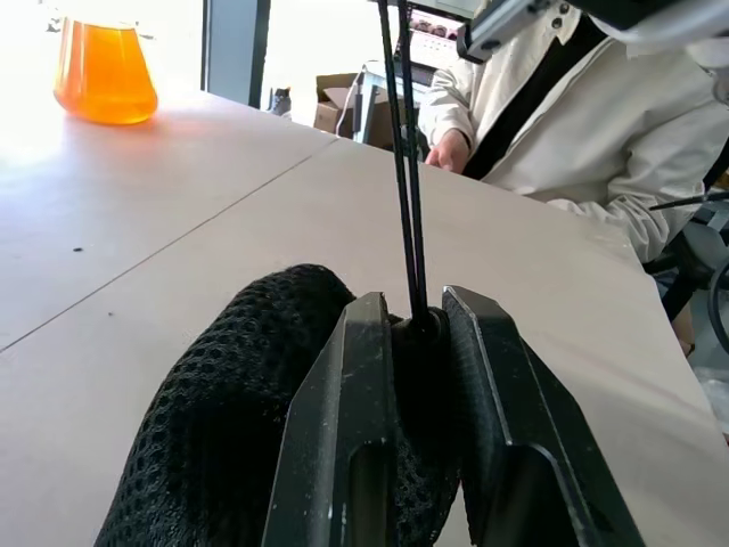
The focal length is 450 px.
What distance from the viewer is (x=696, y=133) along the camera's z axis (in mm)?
641

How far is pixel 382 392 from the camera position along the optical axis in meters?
0.063

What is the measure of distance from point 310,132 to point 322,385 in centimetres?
57.5

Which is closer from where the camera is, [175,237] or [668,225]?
[175,237]

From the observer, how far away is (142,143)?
0.463 m

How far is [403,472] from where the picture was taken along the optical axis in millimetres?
78

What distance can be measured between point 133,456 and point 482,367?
0.068 metres

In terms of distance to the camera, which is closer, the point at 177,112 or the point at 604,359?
the point at 604,359

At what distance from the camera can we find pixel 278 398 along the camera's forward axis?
0.092 metres

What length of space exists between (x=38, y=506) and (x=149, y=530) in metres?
0.142

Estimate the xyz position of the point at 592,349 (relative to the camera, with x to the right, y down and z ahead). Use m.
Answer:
(0.170, 0.056, 0.334)

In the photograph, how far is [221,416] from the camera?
8.7 cm

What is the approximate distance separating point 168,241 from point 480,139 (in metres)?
0.623

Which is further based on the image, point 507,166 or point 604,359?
point 507,166

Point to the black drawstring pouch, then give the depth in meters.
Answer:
(244, 423), 0.088 meters

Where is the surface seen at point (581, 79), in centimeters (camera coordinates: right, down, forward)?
(31.3, -28.4, 64.7)

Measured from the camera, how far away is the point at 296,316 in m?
0.102

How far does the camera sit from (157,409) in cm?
8.6
